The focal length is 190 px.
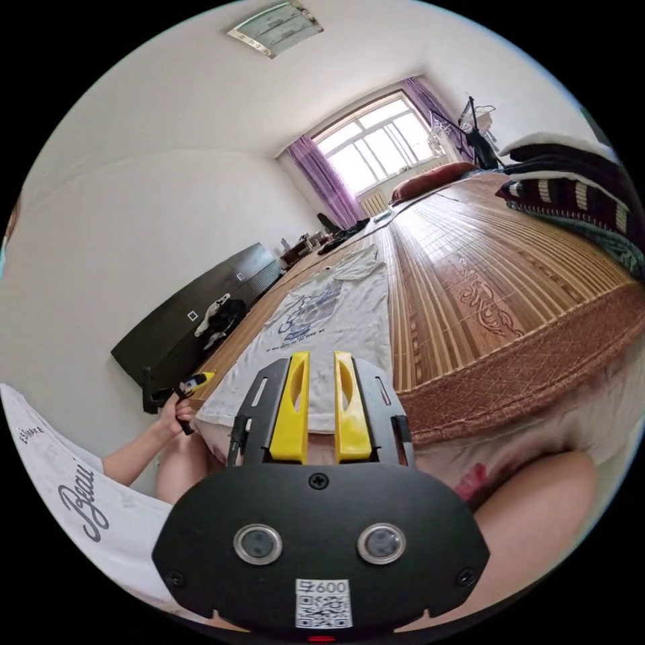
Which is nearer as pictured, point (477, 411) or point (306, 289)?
point (477, 411)

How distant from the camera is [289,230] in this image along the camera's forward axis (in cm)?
297.6

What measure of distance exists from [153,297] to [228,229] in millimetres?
1280

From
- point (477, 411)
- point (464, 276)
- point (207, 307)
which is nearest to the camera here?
point (477, 411)

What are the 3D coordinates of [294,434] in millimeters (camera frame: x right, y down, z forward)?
(-9, 39, 65)

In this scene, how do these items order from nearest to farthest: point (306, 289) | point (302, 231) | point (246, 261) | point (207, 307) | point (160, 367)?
point (306, 289) < point (160, 367) < point (207, 307) < point (246, 261) < point (302, 231)

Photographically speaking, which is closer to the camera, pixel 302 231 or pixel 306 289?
pixel 306 289

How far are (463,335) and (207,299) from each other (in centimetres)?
186.6

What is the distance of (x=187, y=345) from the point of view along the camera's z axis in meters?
1.305

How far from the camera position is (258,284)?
81.73 inches

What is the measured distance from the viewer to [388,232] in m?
0.829

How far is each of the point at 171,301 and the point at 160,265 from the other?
406 millimetres

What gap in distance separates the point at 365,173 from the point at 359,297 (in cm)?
436.8

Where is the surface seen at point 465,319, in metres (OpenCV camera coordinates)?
(0.188, -0.014, 0.201)

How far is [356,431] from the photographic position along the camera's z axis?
0.065m

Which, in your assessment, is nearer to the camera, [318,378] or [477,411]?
[477,411]

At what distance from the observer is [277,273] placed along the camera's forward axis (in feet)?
7.765

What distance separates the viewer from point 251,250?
220.2 cm

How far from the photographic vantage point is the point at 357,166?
10.296 feet

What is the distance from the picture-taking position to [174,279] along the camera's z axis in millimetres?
1422

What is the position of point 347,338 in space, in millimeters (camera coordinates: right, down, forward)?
(56, 17, 373)

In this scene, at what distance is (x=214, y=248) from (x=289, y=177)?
117.90 inches

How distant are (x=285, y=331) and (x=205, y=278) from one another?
1.549 m
